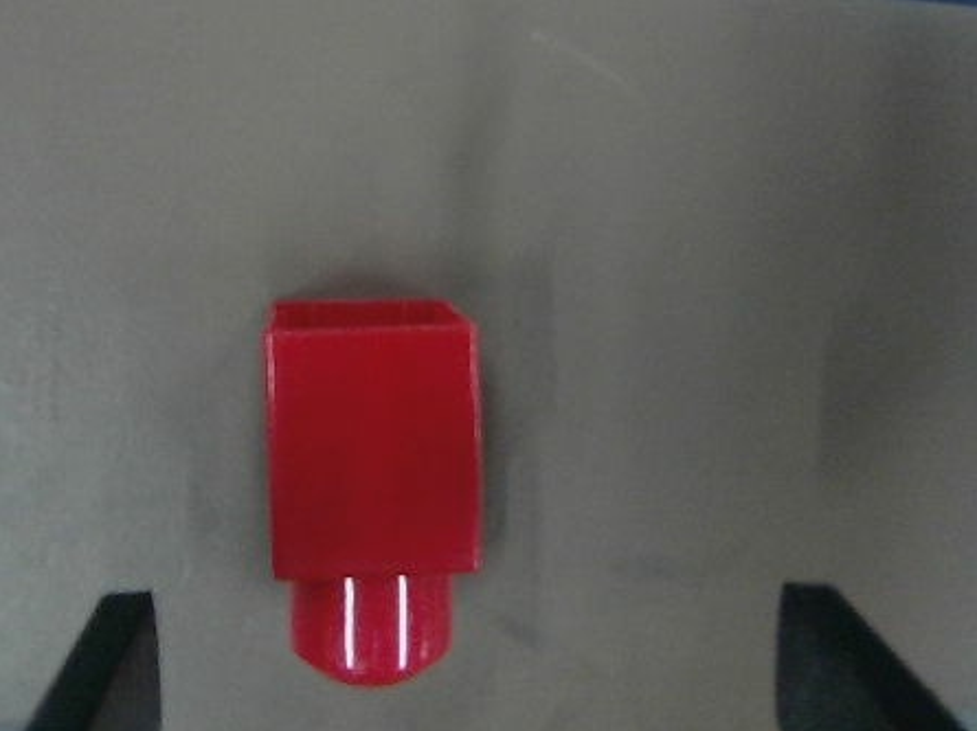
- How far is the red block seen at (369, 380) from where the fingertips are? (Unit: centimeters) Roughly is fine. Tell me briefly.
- Around 4cm, I'd say.
